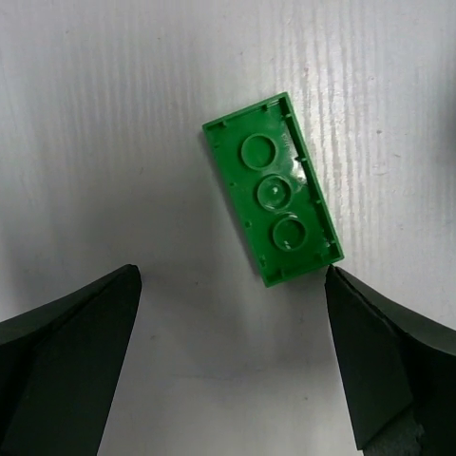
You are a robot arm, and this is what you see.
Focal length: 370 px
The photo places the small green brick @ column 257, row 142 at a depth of one hundred thirty-four millimetres.
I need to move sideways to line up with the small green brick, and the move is ten millimetres to the right.
